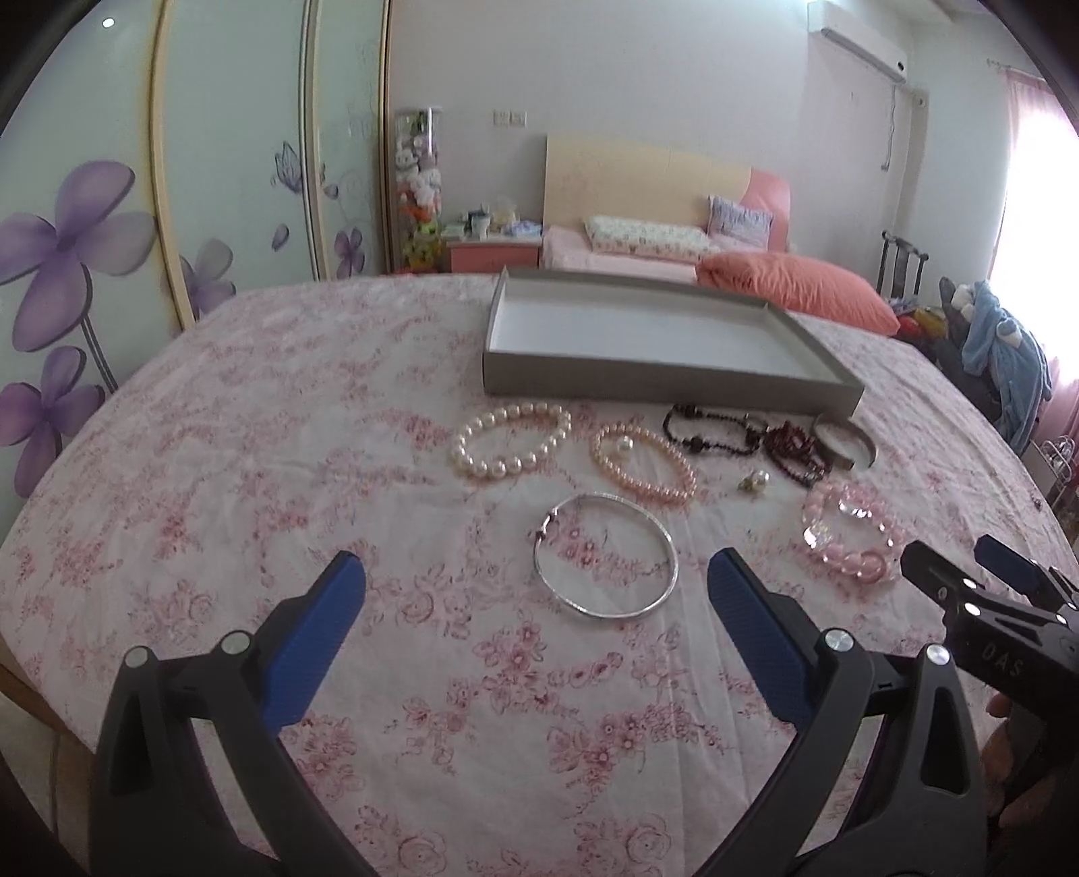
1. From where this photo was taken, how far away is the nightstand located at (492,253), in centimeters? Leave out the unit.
189.5
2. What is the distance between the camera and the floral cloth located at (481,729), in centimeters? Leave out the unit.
12.5
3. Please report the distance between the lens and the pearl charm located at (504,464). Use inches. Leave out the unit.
9.1
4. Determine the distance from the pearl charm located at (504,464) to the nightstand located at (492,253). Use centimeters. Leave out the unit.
191.8
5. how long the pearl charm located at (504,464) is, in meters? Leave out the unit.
0.078
